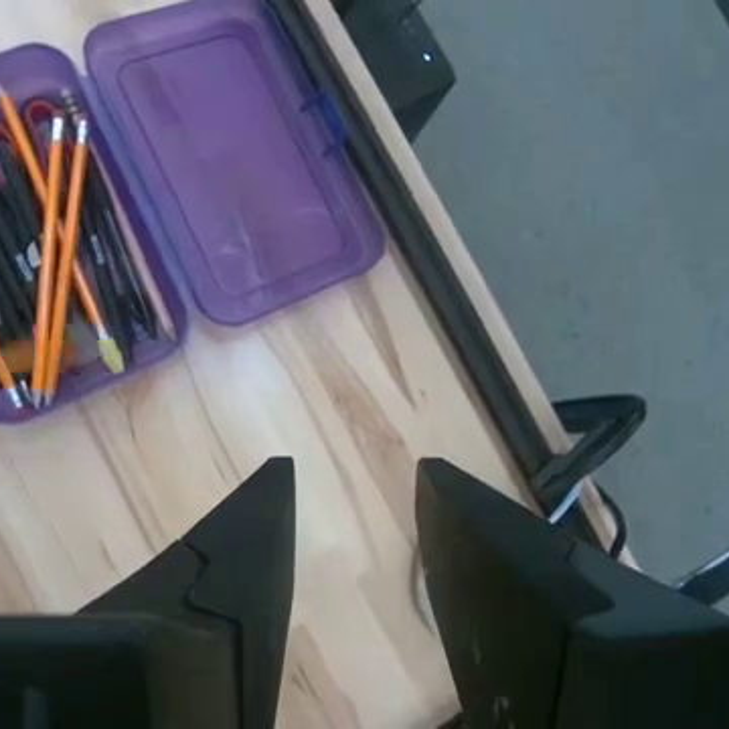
**Question:** Which way should I jog the tool to line it up with the thin orange pencil at 55,142, left or right?
**Answer:** left

**Question:** How far does the arm still need to advance before the fingertips are even with the thin orange pencil at 55,142 (centimetres)? Number only.
**Answer:** 34.4

